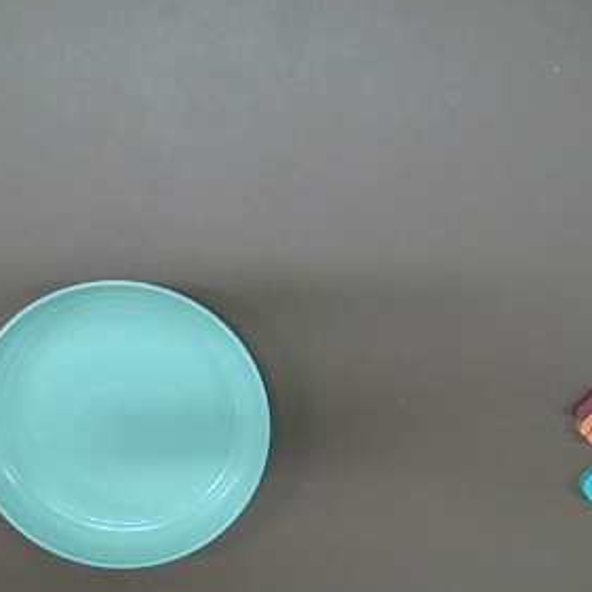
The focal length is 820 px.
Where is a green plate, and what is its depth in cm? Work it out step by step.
Pixel: (121, 428)
Opposite edges: (13, 319), (225, 530)
Span in pixels = sqrt((225 - 13)**2 + (530 - 319)**2) = 299 px
Physical span ~ 19.8 cm
Depth = focal length * physical span / span in pixels = 820 * 19.8 / 299 = 54.3 cm
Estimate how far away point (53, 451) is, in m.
0.554
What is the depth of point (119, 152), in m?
0.521
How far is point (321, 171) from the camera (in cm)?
52.6
